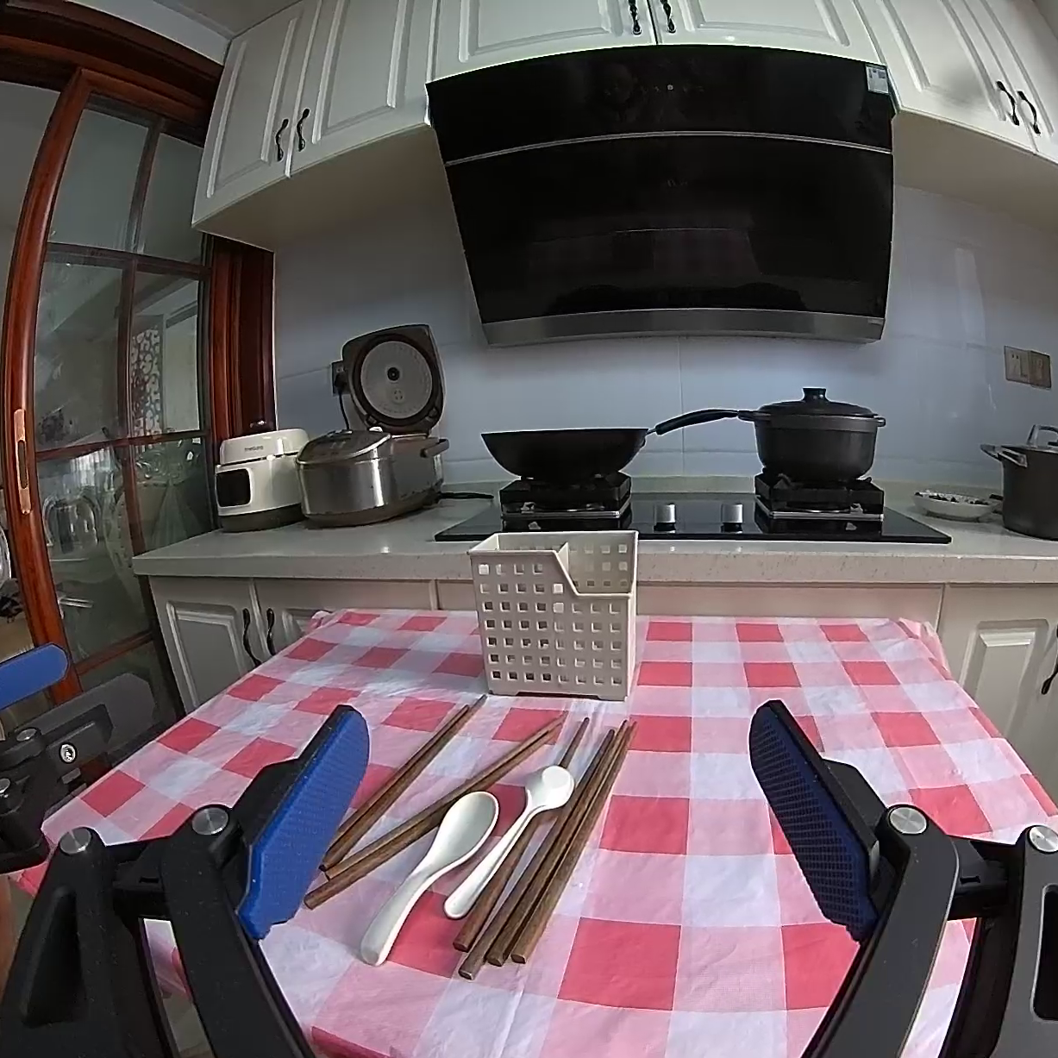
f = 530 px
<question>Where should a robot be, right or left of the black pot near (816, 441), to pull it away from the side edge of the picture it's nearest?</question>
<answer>Left.</answer>
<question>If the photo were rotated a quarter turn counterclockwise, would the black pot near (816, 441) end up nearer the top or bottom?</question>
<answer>Top.</answer>
